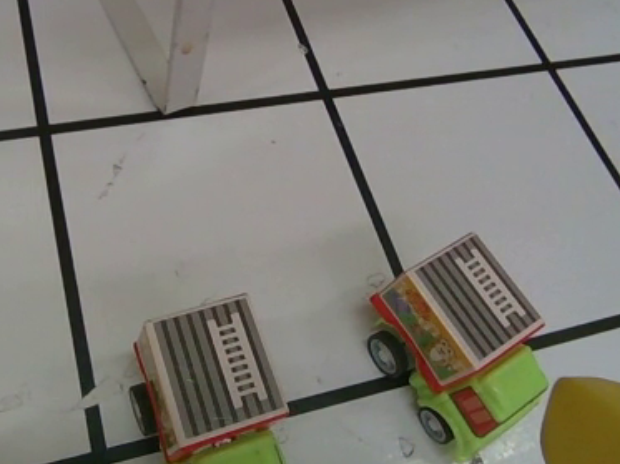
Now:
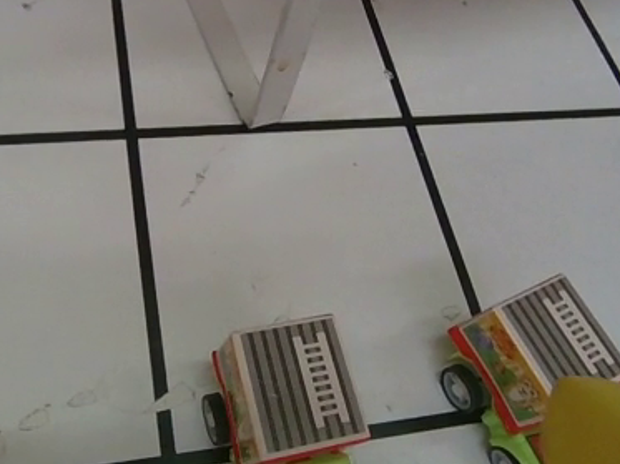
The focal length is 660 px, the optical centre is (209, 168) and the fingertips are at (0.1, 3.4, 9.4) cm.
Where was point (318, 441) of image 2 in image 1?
[237, 422]
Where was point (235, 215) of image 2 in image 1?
[154, 203]
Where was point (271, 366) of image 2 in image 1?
[186, 352]
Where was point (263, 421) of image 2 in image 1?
[180, 407]
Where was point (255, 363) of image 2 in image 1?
[169, 350]
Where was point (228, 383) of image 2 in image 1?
[149, 372]
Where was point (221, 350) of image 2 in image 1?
[140, 340]
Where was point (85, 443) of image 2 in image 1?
[12, 447]
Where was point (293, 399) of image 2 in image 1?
[209, 383]
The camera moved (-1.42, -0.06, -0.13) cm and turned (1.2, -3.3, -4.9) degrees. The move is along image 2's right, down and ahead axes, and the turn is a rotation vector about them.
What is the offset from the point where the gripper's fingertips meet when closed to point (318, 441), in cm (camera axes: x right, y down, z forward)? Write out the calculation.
Match in image 1: (237, 422)
Lens distortion: small
Without the rotation = (237, 422) rotated by (-1.2, 3.3, 4.9) degrees = (253, 442)
Shift in x = 253 - 318 = -65 px
Pixels from centre = 253 - 209 = 44 px
Depth = (focal length × move right - pixels from centre × move ahead) / shift = (660 × (-1.42) - 44 × (-0.13)) / (-65) = (-937.2 - (-5.72)) / (-65) = -931.48 / (-65) = 14.3 cm
Right of the camera = (x - centre x) × depth / focal length = (318 - 209) × 14.3 / 660 = 2.4 cm
Down from the camera = (y - centre y) × depth / focal length = (441 - 168) × 14.3 / 660 = 5.9 cm
Offset = (right, down, depth) - fingertips = (2.4, 5.9, 14.3) - (0.1, 3.4, 9.4) = (2.3, 2.5, 4.9) cm
Would closing now pinch that exact spot? no
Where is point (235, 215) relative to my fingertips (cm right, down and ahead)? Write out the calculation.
Match in image 1: (154, 203)
Lens distortion: small
Without the rotation = (154, 203) rotated by (-1.2, 3.3, 4.9) degrees = (189, 214)
Shift in x = 189 - 235 = -46 px
Pixels from centre = 189 - 209 = -20 px
Depth = (focal length × move right - pixels from centre × move ahead) / shift = (660 × (-1.42) - (-20) × (-0.13)) / (-46) = (-937.2 - 2.6) / (-46) = -939.8 / (-46) = 20.4 cm
Right of the camera = (x - centre x) × depth / focal length = (235 - 209) × 20.4 / 660 = 0.8 cm
Down from the camera = (y - centre y) × depth / focal length = (215 - 168) × 20.4 / 660 = 1.5 cm
Offset = (right, down, depth) - fingertips = (0.8, 1.5, 20.4) - (0.1, 3.4, 9.4) = (0.7, -1.9, 11.0) cm
Would closing now pinch that exact spot? no
